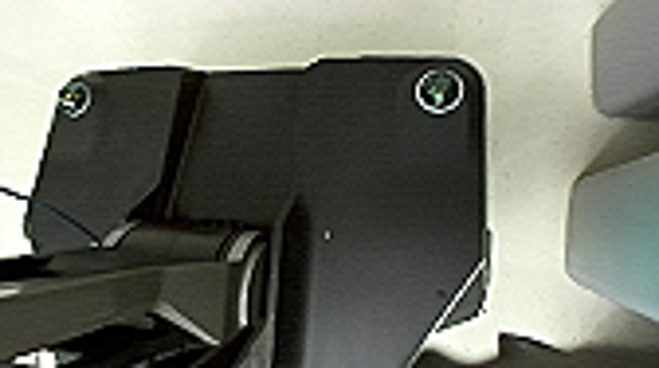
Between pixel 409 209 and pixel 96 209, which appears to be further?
pixel 96 209

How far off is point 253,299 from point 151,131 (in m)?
0.31

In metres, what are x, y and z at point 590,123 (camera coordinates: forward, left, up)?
(0.622, -0.460, 0.107)

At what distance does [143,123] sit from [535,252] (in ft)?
2.21

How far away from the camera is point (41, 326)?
8.40 inches

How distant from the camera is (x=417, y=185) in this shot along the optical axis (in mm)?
415

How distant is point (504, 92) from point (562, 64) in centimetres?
11.1

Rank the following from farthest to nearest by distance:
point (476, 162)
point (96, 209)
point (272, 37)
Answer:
point (272, 37) > point (96, 209) > point (476, 162)

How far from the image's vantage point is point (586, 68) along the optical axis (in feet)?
2.08

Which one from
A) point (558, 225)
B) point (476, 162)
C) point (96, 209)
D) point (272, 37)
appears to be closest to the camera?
point (476, 162)

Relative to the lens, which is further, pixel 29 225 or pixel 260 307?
pixel 29 225

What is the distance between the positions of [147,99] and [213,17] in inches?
15.56

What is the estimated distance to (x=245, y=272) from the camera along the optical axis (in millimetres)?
339

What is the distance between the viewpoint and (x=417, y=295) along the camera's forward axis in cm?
38.9

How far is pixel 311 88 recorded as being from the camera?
0.46 meters

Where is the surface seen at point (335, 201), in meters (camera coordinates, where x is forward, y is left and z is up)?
(0.424, -0.008, -0.021)

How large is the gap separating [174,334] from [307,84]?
325mm

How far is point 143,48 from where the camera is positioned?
85.2cm

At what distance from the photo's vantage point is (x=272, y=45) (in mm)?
782

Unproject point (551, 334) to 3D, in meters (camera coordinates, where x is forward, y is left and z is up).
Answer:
(0.602, -0.379, -0.258)

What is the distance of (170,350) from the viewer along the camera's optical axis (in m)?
0.32

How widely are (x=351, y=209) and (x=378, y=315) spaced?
0.400ft
